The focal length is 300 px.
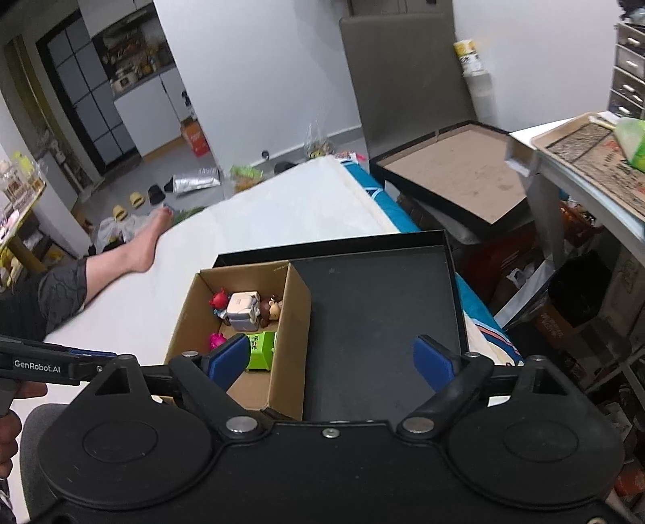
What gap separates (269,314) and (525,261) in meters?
0.707

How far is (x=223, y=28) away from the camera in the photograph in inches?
40.09

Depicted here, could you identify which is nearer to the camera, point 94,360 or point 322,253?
point 94,360

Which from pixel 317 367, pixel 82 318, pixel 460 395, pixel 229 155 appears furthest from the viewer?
pixel 229 155

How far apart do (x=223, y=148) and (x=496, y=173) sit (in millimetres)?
1387

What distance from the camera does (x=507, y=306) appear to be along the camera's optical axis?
65.0 cm

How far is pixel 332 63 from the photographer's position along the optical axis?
1.337m

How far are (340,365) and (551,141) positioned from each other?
1.249ft

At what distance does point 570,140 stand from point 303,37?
144.8cm

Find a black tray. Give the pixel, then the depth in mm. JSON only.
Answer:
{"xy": [383, 306], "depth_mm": 428}

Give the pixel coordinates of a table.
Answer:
[591,196]

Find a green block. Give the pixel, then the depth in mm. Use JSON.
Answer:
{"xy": [261, 350], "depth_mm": 361}

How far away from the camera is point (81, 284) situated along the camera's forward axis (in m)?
0.573

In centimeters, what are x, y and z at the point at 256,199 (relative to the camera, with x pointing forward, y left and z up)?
(68.4, 17.7, 16.2)

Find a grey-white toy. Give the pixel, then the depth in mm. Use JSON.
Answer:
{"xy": [242, 308], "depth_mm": 415}

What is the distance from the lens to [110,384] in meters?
0.068

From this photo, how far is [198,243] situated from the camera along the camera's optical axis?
63.4 cm

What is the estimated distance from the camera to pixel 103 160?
2.515 metres

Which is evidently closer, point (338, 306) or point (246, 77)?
point (338, 306)

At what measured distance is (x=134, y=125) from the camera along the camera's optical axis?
80.62 inches

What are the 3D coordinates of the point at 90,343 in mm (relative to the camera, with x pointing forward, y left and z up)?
(511, 558, -174)

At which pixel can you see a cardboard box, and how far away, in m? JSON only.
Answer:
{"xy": [296, 323], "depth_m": 0.369}
